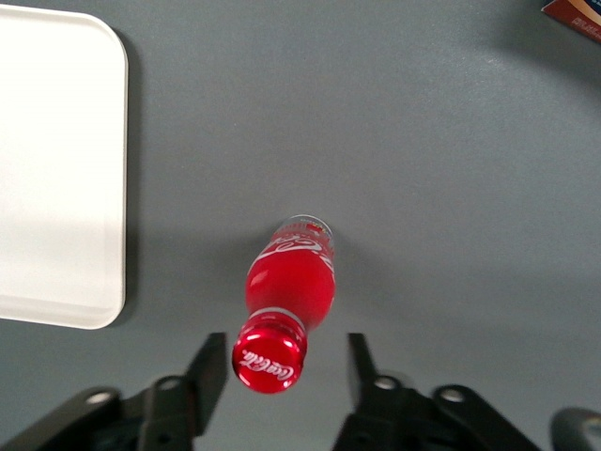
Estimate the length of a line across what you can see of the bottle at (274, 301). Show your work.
True size ≈ 4.5 cm
Edge pixels: (245, 296), (327, 312)
Apparent size = sqrt((327 - 245)^2 + (312 - 296)^2) = 84 px
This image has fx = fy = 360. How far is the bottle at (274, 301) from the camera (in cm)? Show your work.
Depth = focal length * true size / apparent size = 360 * 4.5 / 84 = 19.3 cm
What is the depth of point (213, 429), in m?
0.359
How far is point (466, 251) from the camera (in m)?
0.313
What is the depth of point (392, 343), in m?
0.332
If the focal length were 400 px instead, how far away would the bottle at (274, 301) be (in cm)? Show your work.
Depth = focal length * true size / apparent size = 400 * 4.5 / 84 = 21.4 cm
